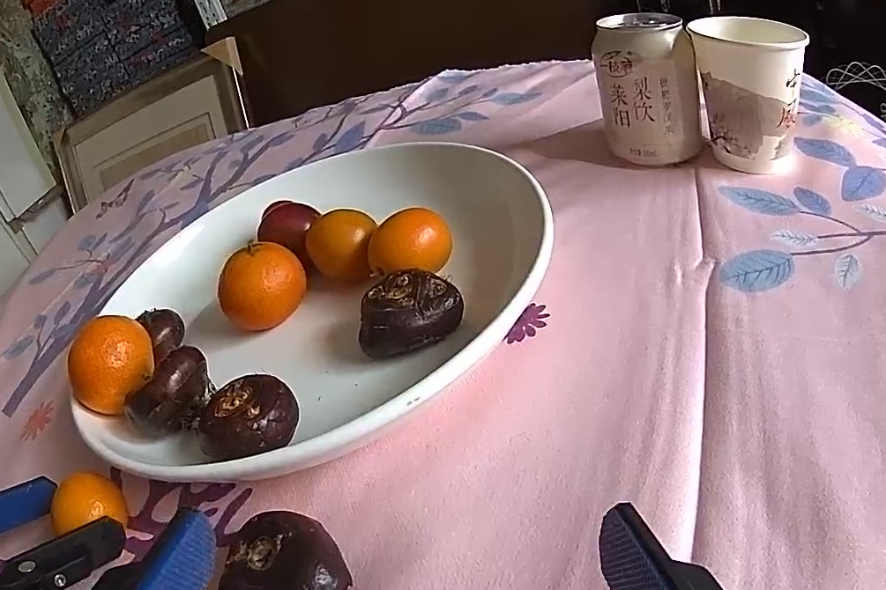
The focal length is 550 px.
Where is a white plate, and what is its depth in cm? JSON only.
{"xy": [495, 211], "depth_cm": 26.5}
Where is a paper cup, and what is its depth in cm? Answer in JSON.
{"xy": [750, 61], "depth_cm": 20.7}
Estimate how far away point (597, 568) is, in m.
0.145
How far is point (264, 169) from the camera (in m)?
0.475
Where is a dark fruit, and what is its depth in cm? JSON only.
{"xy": [285, 578], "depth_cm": 15.2}
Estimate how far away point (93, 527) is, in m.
0.180
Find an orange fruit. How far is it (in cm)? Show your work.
Location: (261, 279)
Endpoints: (228, 317), (292, 252)
Span in pixels = √((292 - 228)² + (317 - 252)²) = 91 px
Real span ≈ 4.5 cm
Distance = focal length · real span / span in pixels = 550 · 4.5 / 91 = 27.2 cm
